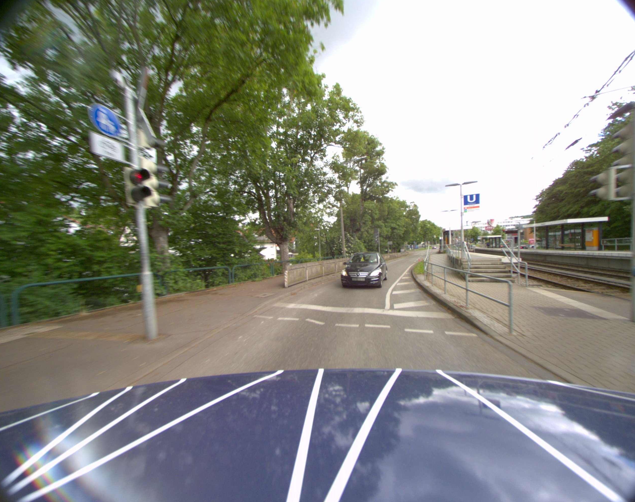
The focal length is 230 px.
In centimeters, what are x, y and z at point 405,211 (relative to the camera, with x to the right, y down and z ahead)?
(1901, -850, 4932)

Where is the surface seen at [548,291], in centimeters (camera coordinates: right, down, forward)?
(796, 138, 773)

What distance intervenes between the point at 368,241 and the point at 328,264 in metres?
28.3

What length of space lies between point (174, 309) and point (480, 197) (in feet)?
45.7

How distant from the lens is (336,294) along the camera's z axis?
8932 mm

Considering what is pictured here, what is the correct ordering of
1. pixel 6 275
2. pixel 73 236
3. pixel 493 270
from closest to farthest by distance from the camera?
pixel 6 275 < pixel 73 236 < pixel 493 270

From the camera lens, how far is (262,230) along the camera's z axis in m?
17.7

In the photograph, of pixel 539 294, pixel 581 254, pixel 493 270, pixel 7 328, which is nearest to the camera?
pixel 7 328

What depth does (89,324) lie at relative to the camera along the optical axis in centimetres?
534

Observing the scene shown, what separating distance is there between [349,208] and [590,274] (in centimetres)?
1894

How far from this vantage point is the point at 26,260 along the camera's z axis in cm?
591

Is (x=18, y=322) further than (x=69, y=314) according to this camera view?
No

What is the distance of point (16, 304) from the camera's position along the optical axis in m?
5.06

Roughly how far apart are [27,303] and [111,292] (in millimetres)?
2790

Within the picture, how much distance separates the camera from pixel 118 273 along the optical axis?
24.8 feet

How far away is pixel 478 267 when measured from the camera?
10590 mm

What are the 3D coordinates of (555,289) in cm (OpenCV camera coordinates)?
(958, 154, 905)

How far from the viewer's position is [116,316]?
598 centimetres

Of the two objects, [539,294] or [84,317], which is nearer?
[84,317]

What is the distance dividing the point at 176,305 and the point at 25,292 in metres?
2.92

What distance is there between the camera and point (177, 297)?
806 centimetres

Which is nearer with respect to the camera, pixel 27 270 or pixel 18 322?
pixel 18 322

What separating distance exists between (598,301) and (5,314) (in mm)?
14580
